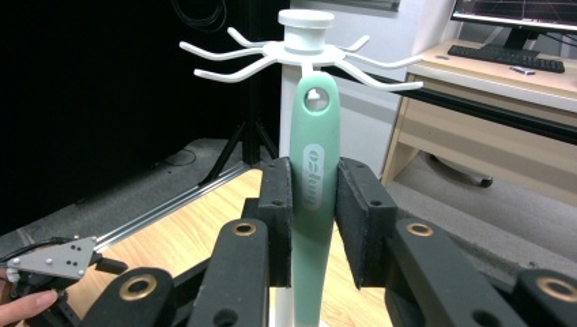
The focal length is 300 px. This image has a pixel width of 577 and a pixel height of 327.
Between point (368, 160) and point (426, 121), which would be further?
point (368, 160)

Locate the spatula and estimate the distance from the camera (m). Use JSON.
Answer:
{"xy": [313, 177], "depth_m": 0.099}

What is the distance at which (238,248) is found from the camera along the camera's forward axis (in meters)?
0.062

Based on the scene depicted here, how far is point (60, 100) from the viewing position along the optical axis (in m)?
1.223

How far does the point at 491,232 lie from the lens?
1.478m

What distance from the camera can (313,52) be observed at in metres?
0.136

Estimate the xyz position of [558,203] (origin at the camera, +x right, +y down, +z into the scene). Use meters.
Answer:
(1.558, 0.233, 1.692)

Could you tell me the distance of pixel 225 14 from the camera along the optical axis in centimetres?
159.2

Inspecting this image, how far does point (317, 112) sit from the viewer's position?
9.1 cm

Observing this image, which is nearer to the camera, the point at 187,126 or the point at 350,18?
the point at 350,18

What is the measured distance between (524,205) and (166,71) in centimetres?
211.6

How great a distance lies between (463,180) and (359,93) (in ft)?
3.010

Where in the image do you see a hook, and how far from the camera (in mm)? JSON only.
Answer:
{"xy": [300, 55], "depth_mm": 136}

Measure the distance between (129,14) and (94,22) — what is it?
6.21 inches

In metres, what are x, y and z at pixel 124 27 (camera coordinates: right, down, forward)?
(-0.727, -0.601, 1.305)

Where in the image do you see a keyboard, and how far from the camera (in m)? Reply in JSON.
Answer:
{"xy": [506, 57], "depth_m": 1.288}

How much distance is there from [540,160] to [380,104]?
0.692m

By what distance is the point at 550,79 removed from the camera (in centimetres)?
111.3

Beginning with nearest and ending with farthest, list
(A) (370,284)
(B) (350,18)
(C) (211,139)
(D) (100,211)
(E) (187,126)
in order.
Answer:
(A) (370,284)
(B) (350,18)
(D) (100,211)
(E) (187,126)
(C) (211,139)

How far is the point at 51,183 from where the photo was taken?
4.364 ft
